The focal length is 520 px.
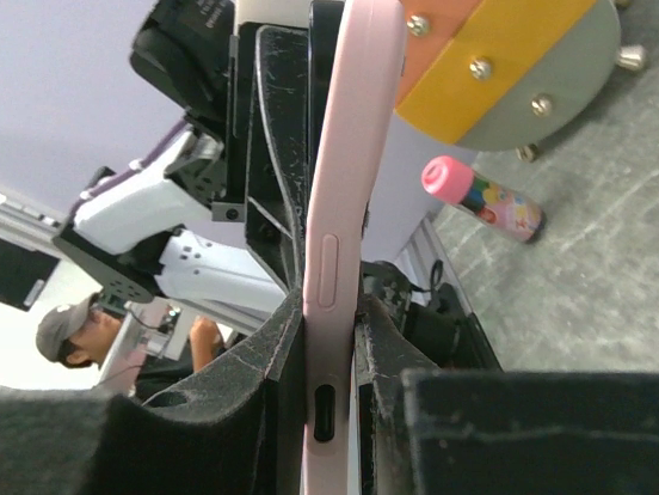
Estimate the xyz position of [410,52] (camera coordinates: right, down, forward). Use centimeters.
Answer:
(8.1, -19.7, 51.4)

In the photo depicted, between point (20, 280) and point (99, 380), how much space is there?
0.228 metres

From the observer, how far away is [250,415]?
2.53 inches

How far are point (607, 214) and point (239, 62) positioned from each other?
0.355m

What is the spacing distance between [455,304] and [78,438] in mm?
603

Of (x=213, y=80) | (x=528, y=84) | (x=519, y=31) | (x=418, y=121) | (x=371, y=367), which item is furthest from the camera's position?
(x=418, y=121)

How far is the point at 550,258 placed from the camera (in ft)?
1.618

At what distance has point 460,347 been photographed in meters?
0.550

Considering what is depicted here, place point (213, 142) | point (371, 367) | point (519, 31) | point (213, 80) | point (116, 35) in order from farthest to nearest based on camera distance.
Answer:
1. point (116, 35)
2. point (519, 31)
3. point (213, 142)
4. point (213, 80)
5. point (371, 367)

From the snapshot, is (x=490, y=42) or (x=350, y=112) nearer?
(x=350, y=112)

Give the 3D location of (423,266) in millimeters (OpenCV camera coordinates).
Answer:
(139, 27, 759)

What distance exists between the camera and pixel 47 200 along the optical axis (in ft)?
2.799

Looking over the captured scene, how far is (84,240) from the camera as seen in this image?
1.655 feet

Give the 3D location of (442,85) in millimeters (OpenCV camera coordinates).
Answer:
(118, -168, 529)

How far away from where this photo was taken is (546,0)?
0.438m

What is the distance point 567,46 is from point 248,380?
49.4 centimetres

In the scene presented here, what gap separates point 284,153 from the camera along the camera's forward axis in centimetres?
20.1

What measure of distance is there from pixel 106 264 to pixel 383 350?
476 millimetres

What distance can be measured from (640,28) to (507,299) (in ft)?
1.038

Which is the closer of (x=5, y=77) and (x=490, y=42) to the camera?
(x=490, y=42)

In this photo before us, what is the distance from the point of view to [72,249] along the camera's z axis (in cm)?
50.6

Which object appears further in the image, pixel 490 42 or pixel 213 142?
pixel 490 42

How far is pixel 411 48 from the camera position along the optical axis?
51.0 centimetres
